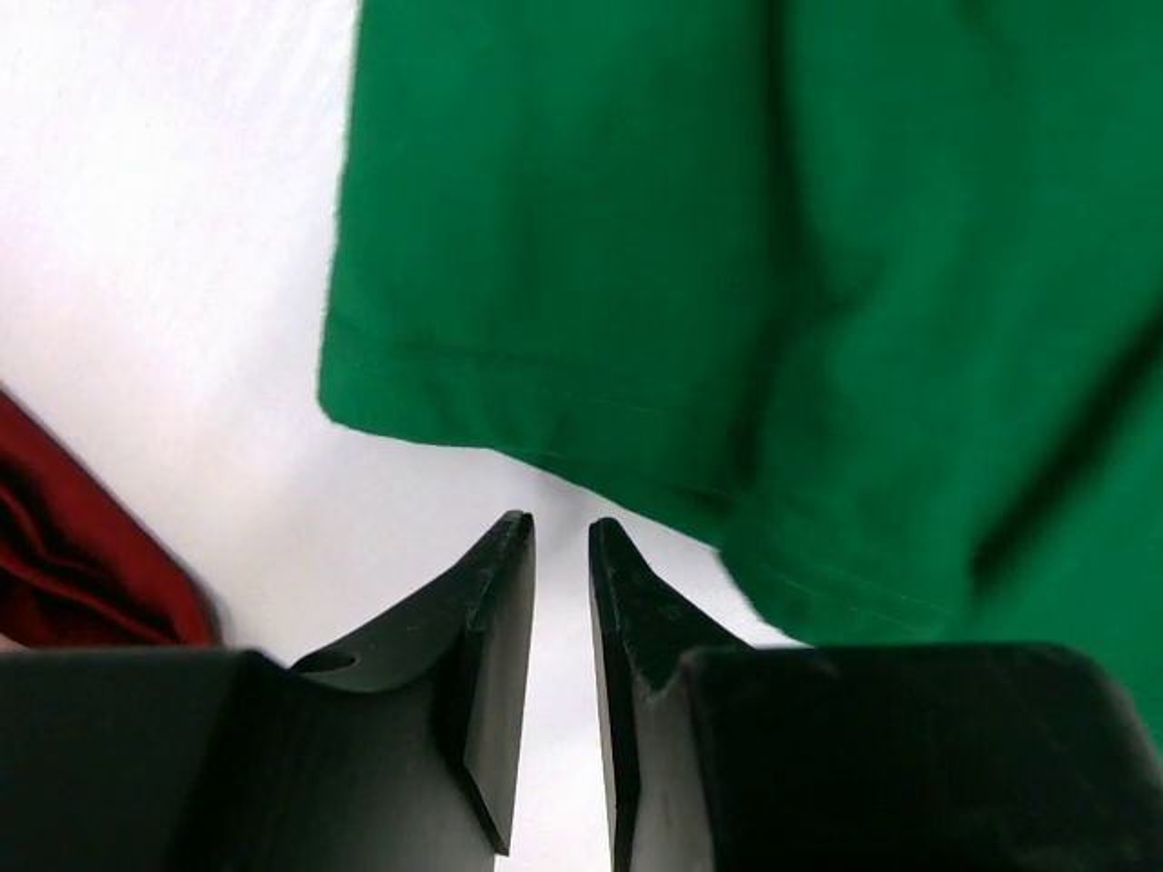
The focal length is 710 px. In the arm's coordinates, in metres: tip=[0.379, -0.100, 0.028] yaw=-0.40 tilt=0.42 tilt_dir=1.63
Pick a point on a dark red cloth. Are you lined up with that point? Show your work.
Dark red cloth: pixel (86, 580)
Going straight down, the gripper lands at: (572, 489)
Gap right in the image ≈ -0.133 m
Gap up in the image ≈ -0.037 m
Image right, in the arm's axes = (cos(yaw), sin(yaw)) = (cos(-0.40), sin(-0.40)) = (0.921, -0.389)
Image up, in the arm's axes = (-sin(yaw), cos(yaw)) = (0.389, 0.921)
Move = gap right × image right + gap up × image up = -0.133 × (0.921, -0.389) + (-0.037) × (0.389, 0.921) = (-0.137, 0.018) m
Target = tip + move = (0.379, -0.100) + (-0.137, 0.018) = (0.242, -0.082) m
Distance to move = √((-0.137)² + 0.018²) = 0.138 m
Lined up (within 0.02 m)? 0.138 ≥ 0.02, so no
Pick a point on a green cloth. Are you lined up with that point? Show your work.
Green cloth: pixel (793, 273)
Going straight down, the gripper lands at: (572, 489)
Gap right in the image ≈ 0.042 m
Gap up in the image ≈ 0.052 m
Image right, in the arm's axes = (cos(yaw), sin(yaw)) = (cos(-0.40), sin(-0.40)) = (0.921, -0.389)
Image up, in the arm's axes = (-sin(yaw), cos(yaw)) = (0.389, 0.921)
Move = gap right × image right + gap up × image up = 0.042 × (0.921, -0.389) + 0.052 × (0.389, 0.921) = (0.059, 0.032) m
Target = tip + move = (0.379, -0.100) + (0.059, 0.032) = (0.438, -0.068) m
Distance to move = √(0.059² + 0.032²) = 0.067 m
Lined up (within 0.02 m)? 0.067 ≥ 0.02, so no
